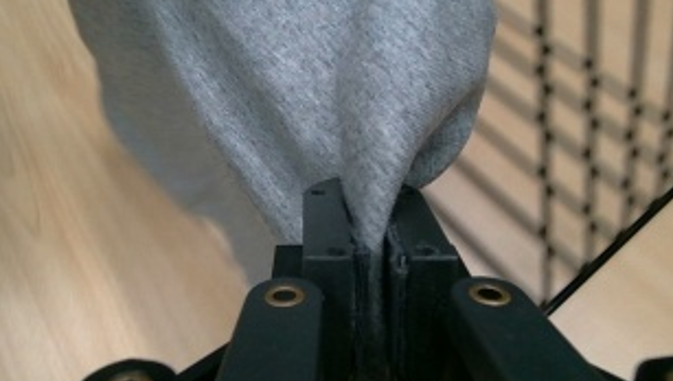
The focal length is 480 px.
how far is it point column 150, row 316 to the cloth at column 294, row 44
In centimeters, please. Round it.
18 centimeters
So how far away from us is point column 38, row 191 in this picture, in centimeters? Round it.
27 centimeters
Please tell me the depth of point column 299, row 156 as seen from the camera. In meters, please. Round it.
0.10 meters
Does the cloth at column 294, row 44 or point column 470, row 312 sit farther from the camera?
The cloth at column 294, row 44
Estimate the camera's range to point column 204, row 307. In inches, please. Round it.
9 inches
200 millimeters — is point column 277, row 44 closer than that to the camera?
Yes
